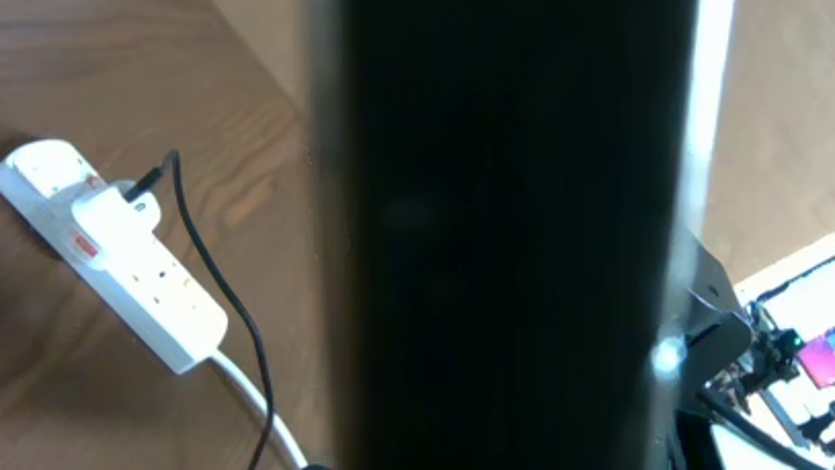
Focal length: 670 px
Input: How wide does the power strip measure in mm? A rough figure will do. Leave out the unit.
Output: 73
Input: How far does the power strip lie from the point of view of this shot in mm? A rough figure will do. Leave out the unit.
Output: 464
Input: Can you estimate how long the power strip is in mm? A rough figure will do. Leave out the unit.
Output: 206
